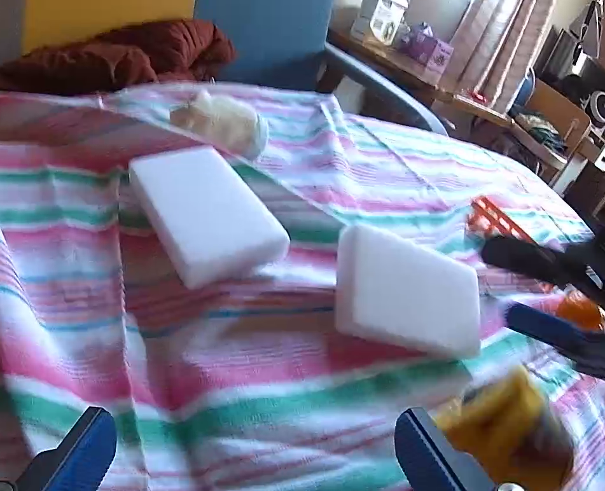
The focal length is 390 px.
1. I need the actual distance from pixel [75, 104] to pixel [438, 58], not the on-screen one.
1361 millimetres
2. I need the actual distance from pixel [336, 357] to pixel [229, 441], not the on-screen one.
71 millimetres
3. I need the actual distance from pixel [354, 309] to pixel [379, 409], not the on-screen one.
51 millimetres
4. Say which is nearer to the lens: pixel [336, 357] or pixel [417, 121].
pixel [336, 357]
5. I want to know how far pixel [438, 58] is from the camera.
1273 millimetres
6. Has pixel [354, 309] got more than 300 millimetres of space between it and the camera? Reply YES or NO.
NO
7. I want to know how far pixel [229, 441] is from the camera.
139 millimetres
8. Estimate the camera's range to pixel [379, 409].
175 millimetres
